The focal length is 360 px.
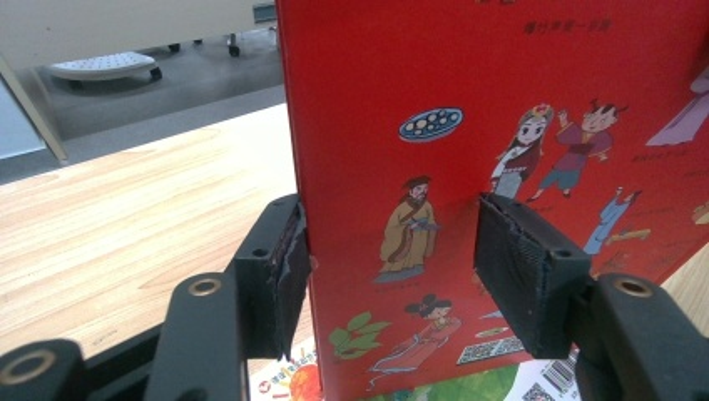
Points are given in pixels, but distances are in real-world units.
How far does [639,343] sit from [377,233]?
0.193 feet

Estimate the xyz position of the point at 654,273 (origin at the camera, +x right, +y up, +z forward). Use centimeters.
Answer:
(15.6, -3.8, 18.7)

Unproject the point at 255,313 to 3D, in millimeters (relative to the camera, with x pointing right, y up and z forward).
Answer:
(-20, -22, 72)

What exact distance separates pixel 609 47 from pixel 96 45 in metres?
1.479

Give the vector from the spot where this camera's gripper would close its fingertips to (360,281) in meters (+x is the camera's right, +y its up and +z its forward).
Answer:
(-0.008, -0.018, 0.000)

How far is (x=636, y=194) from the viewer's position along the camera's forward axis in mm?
126

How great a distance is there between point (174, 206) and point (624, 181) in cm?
32.0

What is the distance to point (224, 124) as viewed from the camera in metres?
0.422

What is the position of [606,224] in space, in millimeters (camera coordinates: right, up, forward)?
(97, -9, 139)

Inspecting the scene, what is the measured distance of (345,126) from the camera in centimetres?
7.6

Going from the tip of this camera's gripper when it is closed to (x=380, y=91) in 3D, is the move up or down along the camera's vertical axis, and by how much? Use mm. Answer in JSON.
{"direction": "up", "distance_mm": 29}

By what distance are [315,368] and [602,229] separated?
0.166 metres

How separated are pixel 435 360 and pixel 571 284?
0.448 feet

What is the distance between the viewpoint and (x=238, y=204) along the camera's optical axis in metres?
0.326

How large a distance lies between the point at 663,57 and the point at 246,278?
10.5cm

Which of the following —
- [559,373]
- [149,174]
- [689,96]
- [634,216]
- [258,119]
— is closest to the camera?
[689,96]

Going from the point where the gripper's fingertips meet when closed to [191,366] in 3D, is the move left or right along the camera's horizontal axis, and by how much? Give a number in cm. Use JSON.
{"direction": "left", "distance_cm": 3.2}

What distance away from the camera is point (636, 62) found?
3.24 inches

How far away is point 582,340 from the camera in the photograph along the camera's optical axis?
6.7cm

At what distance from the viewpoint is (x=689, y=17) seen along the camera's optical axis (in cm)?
7.7

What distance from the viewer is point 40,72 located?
1.693 metres

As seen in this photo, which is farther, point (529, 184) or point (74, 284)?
point (74, 284)

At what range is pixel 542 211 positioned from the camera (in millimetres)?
115

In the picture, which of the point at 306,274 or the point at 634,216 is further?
the point at 634,216

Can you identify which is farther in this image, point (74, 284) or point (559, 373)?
point (74, 284)

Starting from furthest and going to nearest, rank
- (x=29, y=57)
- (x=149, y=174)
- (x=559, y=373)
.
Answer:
1. (x=29, y=57)
2. (x=149, y=174)
3. (x=559, y=373)

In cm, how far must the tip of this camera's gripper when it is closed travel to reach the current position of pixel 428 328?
7.4
